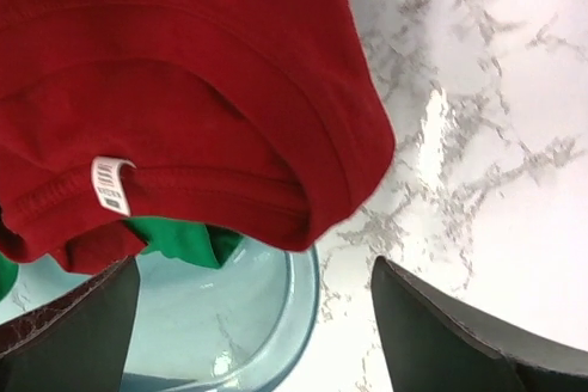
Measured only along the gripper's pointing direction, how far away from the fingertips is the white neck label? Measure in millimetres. Approx. 42 mm
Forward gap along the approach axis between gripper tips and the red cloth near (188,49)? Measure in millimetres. Approx. 60 mm
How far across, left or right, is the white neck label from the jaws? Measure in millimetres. Left: 54 mm
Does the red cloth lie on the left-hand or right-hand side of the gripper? Left
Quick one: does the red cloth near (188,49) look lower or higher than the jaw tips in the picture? Higher
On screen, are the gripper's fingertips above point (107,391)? Yes
